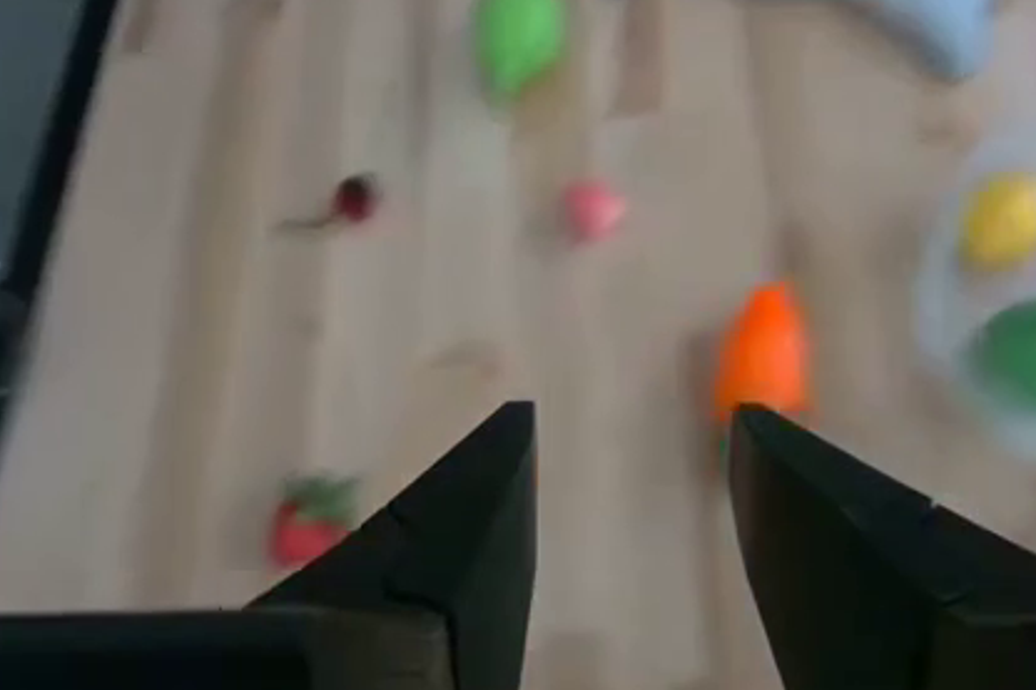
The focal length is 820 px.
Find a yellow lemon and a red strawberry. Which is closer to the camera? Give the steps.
Yellow lemon: at (1009, 222), depth: about 37.9 cm
Red strawberry: at (312, 521), depth: about 33.8 cm
Compare the depths: 33.8 < 37.9
Closer: red strawberry
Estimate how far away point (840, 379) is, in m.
0.392
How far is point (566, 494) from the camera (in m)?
0.368
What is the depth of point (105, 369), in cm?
38.4
